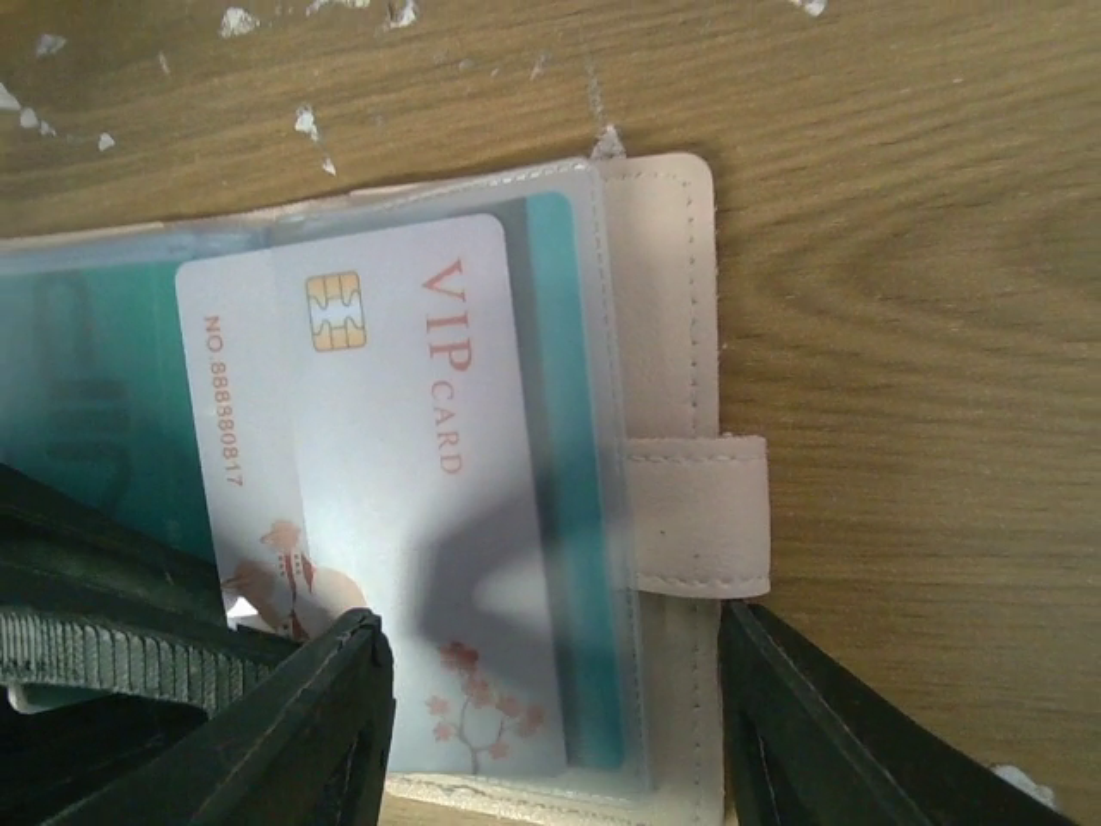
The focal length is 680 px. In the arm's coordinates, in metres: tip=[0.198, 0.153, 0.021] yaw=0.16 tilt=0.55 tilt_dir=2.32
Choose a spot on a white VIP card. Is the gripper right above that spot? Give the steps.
White VIP card: at (353, 360)
Spot straight below the gripper: (557, 645)
Offset right in the image ≈ -0.031 m
Offset up in the image ≈ 0.041 m
Image right, in the arm's axes = (cos(yaw), sin(yaw)) = (cos(0.16), sin(0.16)) = (0.987, 0.159)
Image up, in the arm's axes = (-sin(yaw), cos(yaw)) = (-0.159, 0.987)
Move = offset right * image right + offset up * image up = -0.031 * (0.987, 0.159) + 0.041 * (-0.159, 0.987) = (-0.037, 0.036) m
Target = tip + move = (0.198, 0.153) + (-0.037, 0.036) = (0.161, 0.189) m
Length of the move = sqrt((-0.037)^2 + 0.036^2) = 0.052 m
Lined up (within 0.02 m)? 0.052 >= 0.02, so no
